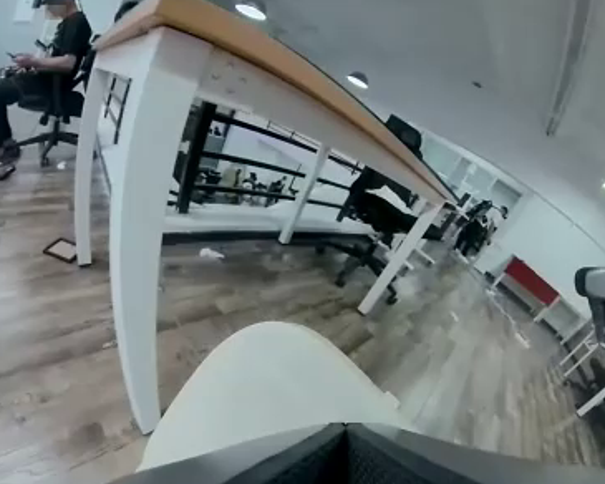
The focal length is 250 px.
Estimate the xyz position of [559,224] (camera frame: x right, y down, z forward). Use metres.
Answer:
(5.092, -0.677, 3.618)

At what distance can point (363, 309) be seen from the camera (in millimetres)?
1320

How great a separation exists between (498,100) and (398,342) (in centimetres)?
533.1

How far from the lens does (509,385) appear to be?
4.033ft

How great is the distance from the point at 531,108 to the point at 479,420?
18.285 ft

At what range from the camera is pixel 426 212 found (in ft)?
3.626

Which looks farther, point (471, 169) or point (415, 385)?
point (471, 169)

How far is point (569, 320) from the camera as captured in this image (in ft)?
10.345

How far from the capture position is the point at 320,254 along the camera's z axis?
1772mm

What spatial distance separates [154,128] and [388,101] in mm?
6181

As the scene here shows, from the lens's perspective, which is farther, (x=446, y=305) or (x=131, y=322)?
(x=446, y=305)

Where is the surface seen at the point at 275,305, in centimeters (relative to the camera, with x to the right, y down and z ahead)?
(-12.3, 28.2, 110.2)

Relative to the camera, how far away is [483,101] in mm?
4028

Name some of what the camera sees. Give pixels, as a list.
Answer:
- seated person (37,53)

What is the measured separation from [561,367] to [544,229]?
9.667ft

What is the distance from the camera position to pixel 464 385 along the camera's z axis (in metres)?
1.069

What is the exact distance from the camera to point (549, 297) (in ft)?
10.742

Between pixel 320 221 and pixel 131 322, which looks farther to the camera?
pixel 320 221
